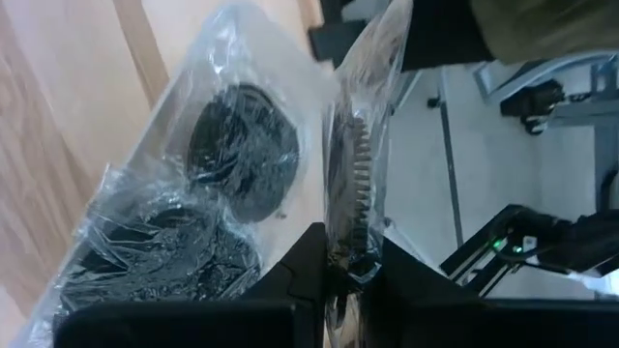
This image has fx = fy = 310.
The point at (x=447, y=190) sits 198.9 cm from the camera.
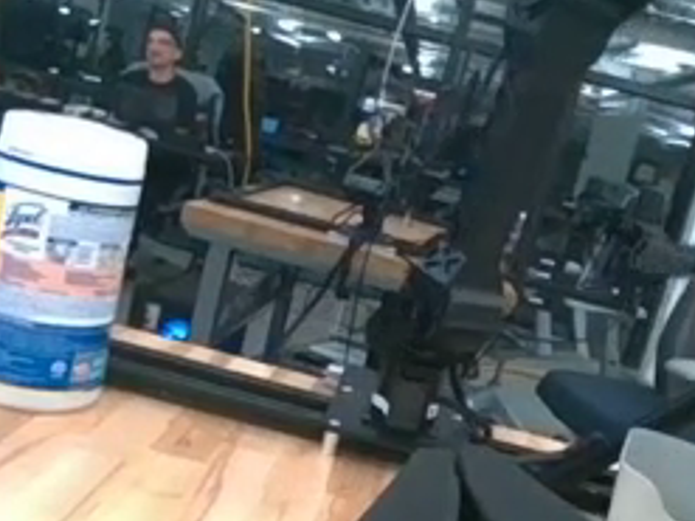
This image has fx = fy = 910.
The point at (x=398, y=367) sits 77.0 cm from the camera.
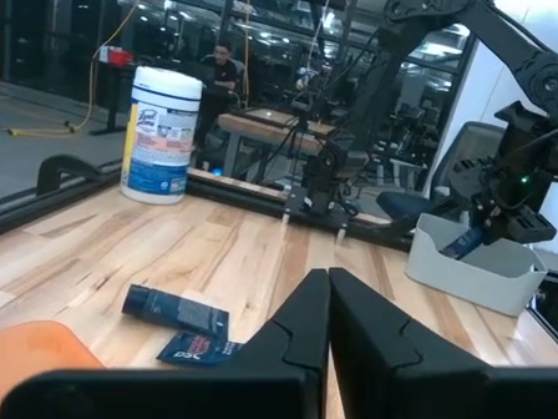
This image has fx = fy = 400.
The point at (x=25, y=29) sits 476.4 cm from the camera.
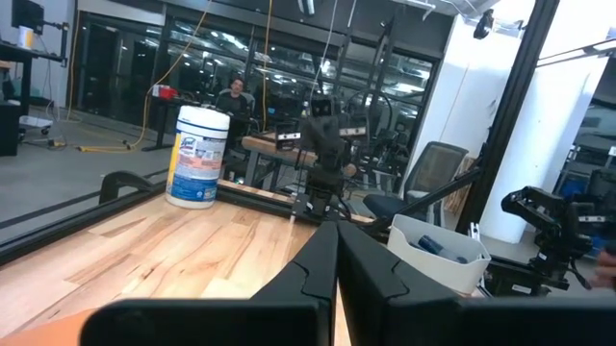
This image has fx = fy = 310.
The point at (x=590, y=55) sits 330.5 cm from the camera.
